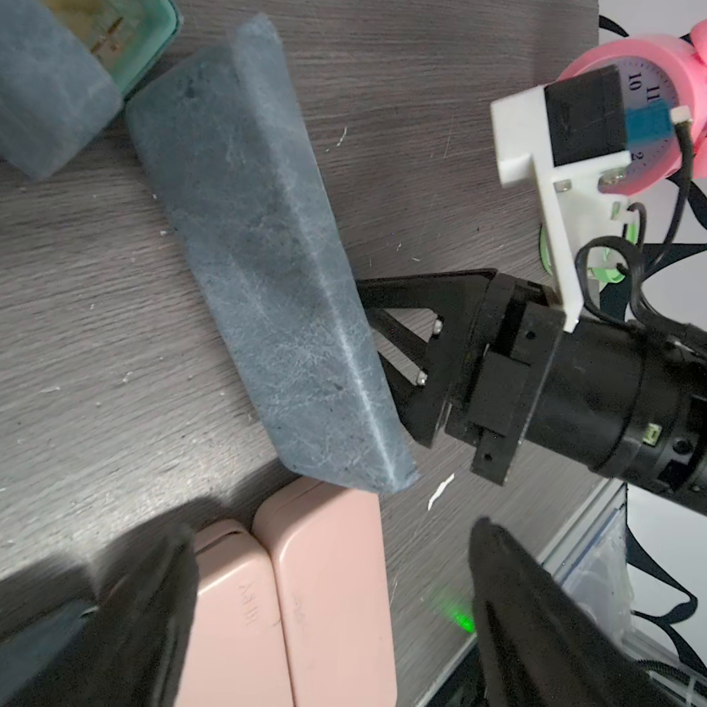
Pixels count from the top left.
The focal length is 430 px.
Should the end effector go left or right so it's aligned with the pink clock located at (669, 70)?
Right, as far as I can tell.

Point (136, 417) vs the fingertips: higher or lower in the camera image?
Point (136, 417) is higher in the camera image.

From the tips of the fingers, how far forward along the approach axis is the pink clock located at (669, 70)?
Roughly 254 mm ahead of the tips.

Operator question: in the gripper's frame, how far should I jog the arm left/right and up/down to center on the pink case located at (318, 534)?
It's 2 mm to the left and 101 mm down.

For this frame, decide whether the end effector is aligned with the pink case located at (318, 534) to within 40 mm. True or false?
False.

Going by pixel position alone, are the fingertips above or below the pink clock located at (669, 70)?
The fingertips appear below the pink clock located at (669, 70) in the picture.

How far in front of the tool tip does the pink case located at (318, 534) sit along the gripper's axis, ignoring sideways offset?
82 mm along the approach axis.

